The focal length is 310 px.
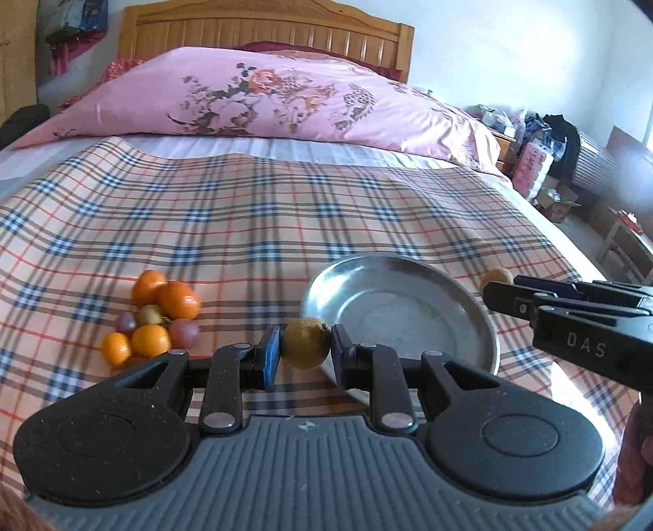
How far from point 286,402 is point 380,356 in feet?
0.544

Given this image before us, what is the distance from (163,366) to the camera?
0.085 m

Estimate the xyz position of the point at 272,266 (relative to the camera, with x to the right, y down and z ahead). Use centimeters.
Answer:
(-4.7, 0.9, 36.2)

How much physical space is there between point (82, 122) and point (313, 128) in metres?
0.693

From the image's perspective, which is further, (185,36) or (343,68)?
(185,36)

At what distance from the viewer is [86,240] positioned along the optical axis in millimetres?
349

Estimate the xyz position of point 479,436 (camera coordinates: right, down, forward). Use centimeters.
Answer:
(3.5, 3.8, 4.8)

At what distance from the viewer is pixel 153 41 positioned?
140.5cm

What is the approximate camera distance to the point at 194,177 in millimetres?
543

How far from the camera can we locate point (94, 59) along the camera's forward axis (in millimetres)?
1380

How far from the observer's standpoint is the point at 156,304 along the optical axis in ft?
0.896

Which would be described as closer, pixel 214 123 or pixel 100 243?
pixel 100 243

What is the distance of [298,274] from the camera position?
35.8 centimetres

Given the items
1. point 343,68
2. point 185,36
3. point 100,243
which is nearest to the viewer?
point 100,243

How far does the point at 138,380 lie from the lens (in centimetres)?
7.5

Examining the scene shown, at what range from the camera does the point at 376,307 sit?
0.334m

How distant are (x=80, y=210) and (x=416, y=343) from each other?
525 millimetres

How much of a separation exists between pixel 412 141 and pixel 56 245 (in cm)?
95.6

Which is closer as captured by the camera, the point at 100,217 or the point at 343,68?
the point at 100,217

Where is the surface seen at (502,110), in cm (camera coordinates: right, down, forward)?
(165.0, -127.2, 200.1)

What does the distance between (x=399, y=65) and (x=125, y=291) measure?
213.1 centimetres

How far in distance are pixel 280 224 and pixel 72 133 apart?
78.6cm

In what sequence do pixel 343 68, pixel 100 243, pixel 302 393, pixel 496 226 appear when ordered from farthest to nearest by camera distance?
pixel 343 68, pixel 496 226, pixel 100 243, pixel 302 393
